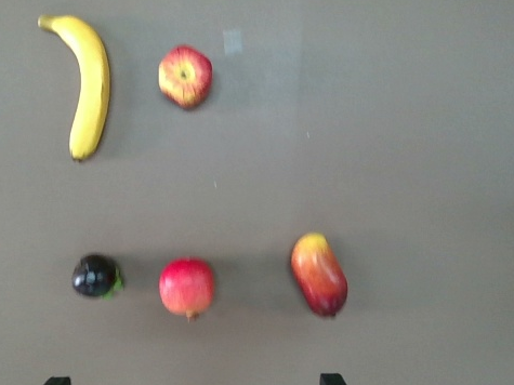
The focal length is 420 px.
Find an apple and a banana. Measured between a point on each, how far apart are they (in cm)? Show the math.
Apple: at (186, 76), depth: about 52.8 cm
Banana: at (91, 87), depth: about 54.4 cm
Gap in the image plane: about 12.6 cm
Depth gap = 54.4 - 52.8 = 1.6 cm
Distance = sqrt(gap in the image plane^2 + depth gap^2) = sqrt(12.6^2 + 1.6^2) = 12.7 cm
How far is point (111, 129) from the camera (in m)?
0.59
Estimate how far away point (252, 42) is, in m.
0.56
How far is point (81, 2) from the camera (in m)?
0.55
